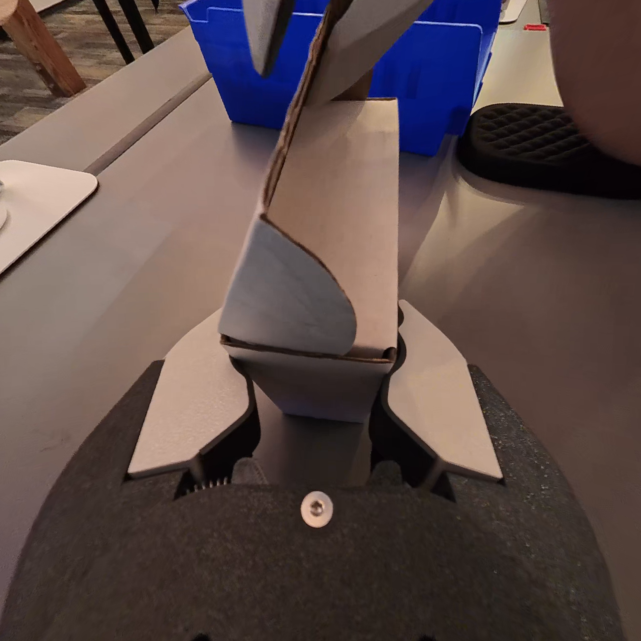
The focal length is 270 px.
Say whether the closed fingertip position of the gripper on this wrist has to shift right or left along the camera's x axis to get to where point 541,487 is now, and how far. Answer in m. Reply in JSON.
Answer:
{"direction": "right", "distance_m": 0.048}

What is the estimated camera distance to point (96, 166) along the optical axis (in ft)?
1.037

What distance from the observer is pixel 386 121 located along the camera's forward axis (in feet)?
0.402

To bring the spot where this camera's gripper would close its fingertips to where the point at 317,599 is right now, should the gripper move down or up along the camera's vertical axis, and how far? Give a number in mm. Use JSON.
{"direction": "down", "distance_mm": 49}

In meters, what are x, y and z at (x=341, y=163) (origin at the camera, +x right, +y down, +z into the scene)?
(0.008, -0.064, 0.110)

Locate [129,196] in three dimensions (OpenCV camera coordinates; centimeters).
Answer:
(-20.2, -13.1, 28.5)

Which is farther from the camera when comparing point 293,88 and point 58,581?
point 293,88

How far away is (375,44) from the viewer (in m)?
0.093

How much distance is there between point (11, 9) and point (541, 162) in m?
0.449

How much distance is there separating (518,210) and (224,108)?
0.390m

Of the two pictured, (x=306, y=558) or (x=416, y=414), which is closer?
(x=306, y=558)

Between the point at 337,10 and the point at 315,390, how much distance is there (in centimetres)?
13.2

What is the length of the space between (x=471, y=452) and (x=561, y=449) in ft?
0.458

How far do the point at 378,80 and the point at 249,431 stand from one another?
316 millimetres

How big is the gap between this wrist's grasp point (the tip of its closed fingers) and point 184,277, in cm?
14.3

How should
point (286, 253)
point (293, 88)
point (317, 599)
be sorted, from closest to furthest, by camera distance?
point (317, 599) → point (286, 253) → point (293, 88)

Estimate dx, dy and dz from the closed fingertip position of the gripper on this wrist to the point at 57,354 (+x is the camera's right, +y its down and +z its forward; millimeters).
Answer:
(-190, 33, 52)

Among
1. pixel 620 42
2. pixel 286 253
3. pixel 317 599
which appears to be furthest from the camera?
pixel 620 42

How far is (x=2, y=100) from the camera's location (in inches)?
84.74

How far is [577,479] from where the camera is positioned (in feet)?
0.473

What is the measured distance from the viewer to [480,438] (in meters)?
0.066

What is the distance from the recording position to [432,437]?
6.6 centimetres

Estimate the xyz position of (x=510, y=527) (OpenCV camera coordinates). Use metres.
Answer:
(0.036, 0.039, 0.051)

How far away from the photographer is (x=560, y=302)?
0.649 ft

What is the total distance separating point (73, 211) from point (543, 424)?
0.439 meters

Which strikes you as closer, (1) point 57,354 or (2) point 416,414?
(2) point 416,414

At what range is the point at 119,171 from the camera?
309mm
